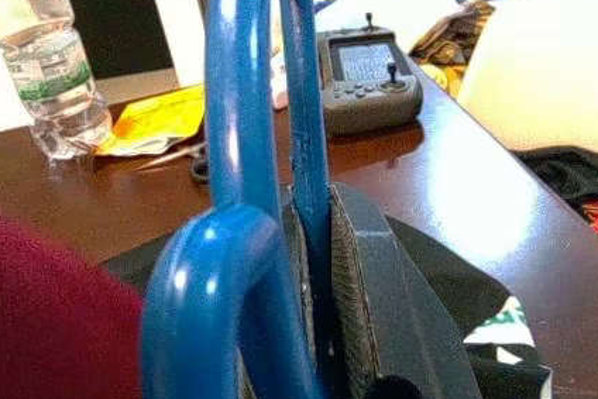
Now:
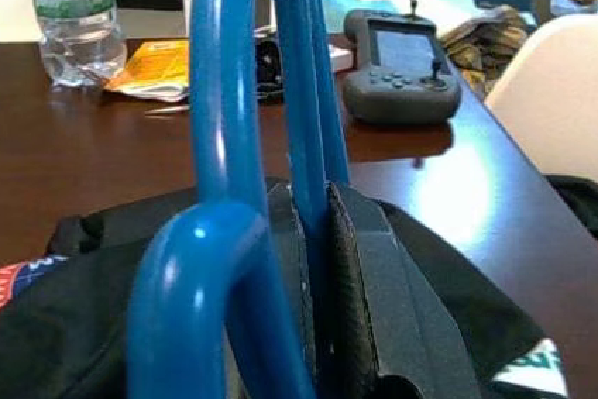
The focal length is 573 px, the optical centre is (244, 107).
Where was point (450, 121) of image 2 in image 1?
[418, 119]
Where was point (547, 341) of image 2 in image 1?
[512, 299]
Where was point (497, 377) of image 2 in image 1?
[466, 338]
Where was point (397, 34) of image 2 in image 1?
[357, 47]
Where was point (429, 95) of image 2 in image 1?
[391, 98]
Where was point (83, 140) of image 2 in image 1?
[82, 206]
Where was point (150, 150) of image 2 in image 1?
[144, 202]
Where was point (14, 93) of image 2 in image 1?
[14, 176]
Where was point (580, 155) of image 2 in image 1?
[560, 125]
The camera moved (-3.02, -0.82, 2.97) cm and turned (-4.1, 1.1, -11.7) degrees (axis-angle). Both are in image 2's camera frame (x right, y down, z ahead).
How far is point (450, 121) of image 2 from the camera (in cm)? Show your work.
Match in image 1: (418, 119)
Lens distortion: small
Without the rotation = (418, 119) rotated by (4.1, -1.1, 11.7) degrees = (404, 112)
Parallax in x = 404 - 450 = -46 px
Pixels from centre = 404 - 244 = 160 px
Depth = (focal length × move right - pixels from centre × move ahead) / parallax = (573 × (-3.02) - 160 × 2.97) / (-46) = (-1730.46 - 475.2) / (-46) = -2205.66 / (-46) = 47.9 cm
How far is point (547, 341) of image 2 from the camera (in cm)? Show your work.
Match in image 1: (512, 299)
Lens distortion: small
Without the rotation = (512, 299) rotated by (4.1, -1.1, 11.7) degrees = (454, 301)
Parallax in x = 454 - 547 = -93 px
Pixels from centre = 454 - 244 = 210 px
Depth = (focal length × move right - pixels from centre × move ahead) / parallax = (573 × (-3.02) - 210 × 2.97) / (-93) = (-1730.46 - 623.7) / (-93) = -2354.16 / (-93) = 25.3 cm
